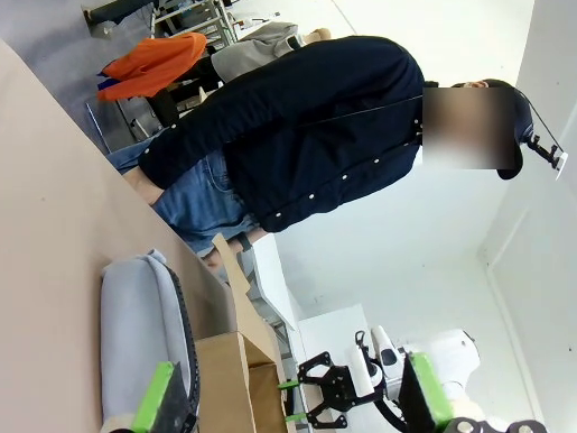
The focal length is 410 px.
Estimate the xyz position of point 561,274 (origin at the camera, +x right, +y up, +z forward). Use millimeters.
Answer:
(1818, -349, 2254)

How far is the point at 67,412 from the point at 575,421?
3.235 m

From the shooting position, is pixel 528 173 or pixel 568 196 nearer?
pixel 568 196

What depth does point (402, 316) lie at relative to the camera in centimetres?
346.4

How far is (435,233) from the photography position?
3107 mm

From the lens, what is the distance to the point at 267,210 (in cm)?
90.0

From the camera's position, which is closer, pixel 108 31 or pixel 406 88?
pixel 406 88

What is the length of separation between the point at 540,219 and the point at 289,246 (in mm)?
1787

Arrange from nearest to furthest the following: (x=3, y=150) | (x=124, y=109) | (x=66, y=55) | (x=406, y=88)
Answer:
1. (x=3, y=150)
2. (x=406, y=88)
3. (x=66, y=55)
4. (x=124, y=109)

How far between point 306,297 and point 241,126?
9.681 ft

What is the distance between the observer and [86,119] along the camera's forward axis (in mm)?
2034

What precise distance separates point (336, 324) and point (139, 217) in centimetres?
208.1

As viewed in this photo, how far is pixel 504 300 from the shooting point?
321.9cm

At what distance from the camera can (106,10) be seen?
2.317 metres

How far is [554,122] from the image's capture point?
82.87 inches

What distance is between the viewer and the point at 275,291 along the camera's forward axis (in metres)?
1.579

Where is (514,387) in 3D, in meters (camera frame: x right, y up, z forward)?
(1.984, -1.432, 2.923)

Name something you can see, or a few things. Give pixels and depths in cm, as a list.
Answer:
- pouch (141, 325): 38.8 cm
- box (235, 393): 55.2 cm
